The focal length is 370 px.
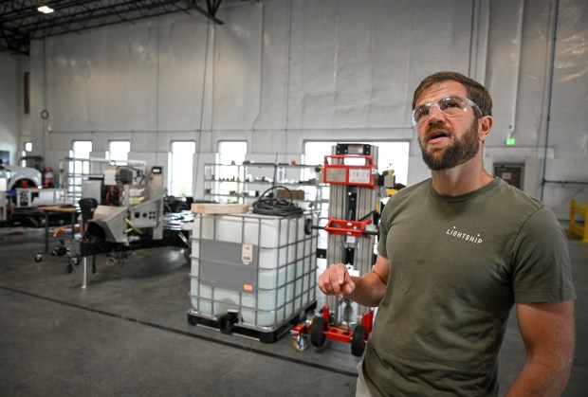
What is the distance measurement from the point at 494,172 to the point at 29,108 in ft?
59.2

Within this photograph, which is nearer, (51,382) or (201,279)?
(51,382)

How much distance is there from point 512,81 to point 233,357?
8.90 m

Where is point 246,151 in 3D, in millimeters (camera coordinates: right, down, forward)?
(-1457, -1443, 11328)

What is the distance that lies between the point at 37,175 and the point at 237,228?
11.1 meters

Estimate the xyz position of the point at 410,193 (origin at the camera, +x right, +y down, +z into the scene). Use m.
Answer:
(0.40, -0.02, 1.27)

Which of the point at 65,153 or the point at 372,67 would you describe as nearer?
the point at 372,67

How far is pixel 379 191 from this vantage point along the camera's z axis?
11.3ft

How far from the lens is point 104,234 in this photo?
458cm

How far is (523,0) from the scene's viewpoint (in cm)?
844

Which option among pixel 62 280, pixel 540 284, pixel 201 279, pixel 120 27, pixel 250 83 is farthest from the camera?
pixel 120 27

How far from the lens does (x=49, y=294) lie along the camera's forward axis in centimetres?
428

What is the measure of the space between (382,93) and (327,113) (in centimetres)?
153

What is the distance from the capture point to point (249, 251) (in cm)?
319

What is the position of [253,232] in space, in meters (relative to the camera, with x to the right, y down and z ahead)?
(-0.34, 0.29, 3.18)

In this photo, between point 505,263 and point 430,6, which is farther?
point 430,6

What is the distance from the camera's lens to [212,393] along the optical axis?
246 centimetres

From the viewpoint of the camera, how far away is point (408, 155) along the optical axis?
9.47m

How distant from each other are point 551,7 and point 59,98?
637 inches

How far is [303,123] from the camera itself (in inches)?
411

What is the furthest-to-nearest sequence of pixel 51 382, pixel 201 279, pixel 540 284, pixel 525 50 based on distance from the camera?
pixel 525 50, pixel 201 279, pixel 51 382, pixel 540 284

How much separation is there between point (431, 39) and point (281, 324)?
8308 millimetres

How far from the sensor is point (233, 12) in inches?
441
